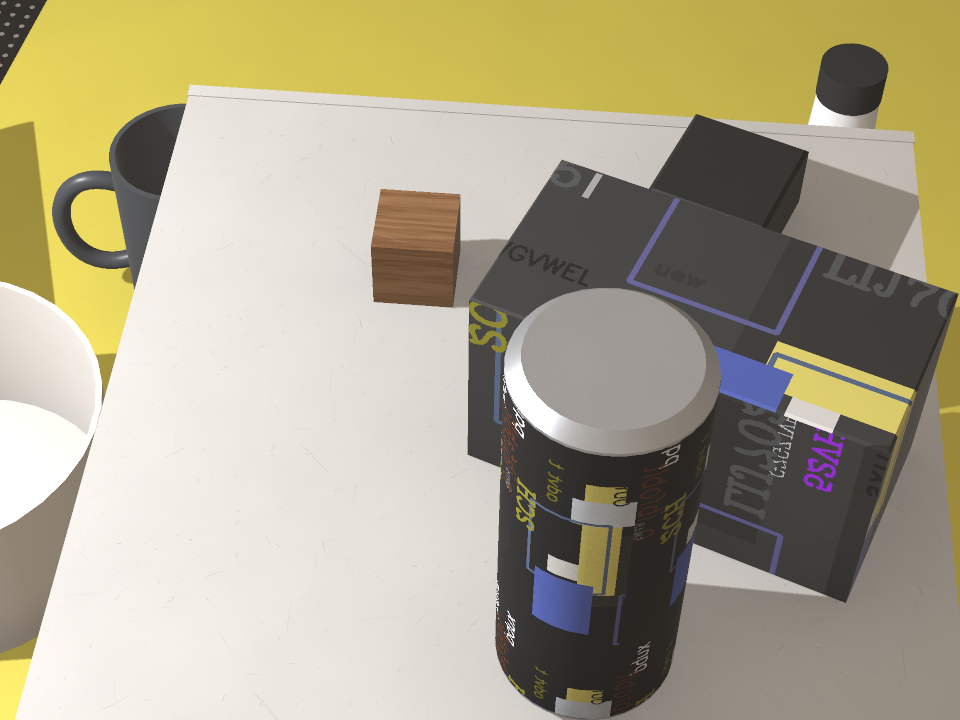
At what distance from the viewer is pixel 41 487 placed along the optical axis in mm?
951

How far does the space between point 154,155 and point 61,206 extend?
0.194 ft

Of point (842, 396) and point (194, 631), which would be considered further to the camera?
point (194, 631)

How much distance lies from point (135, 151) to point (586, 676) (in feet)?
1.861

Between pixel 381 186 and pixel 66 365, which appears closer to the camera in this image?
pixel 381 186

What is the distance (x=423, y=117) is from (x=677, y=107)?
1.570ft

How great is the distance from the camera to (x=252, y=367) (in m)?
0.619

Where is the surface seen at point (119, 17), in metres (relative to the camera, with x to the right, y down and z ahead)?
(-0.235, -0.223, 1.201)

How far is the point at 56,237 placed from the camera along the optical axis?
3.519 feet

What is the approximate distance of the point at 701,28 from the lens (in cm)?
120.0

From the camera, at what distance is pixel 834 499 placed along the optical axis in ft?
1.730

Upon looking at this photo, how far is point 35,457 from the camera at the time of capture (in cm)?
96.4

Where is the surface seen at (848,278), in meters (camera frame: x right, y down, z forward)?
(0.109, -0.024, 0.544)

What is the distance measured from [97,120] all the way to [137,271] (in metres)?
0.172

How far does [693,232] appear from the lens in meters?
0.556

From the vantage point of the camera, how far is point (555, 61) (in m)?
1.178

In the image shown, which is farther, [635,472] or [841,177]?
[841,177]

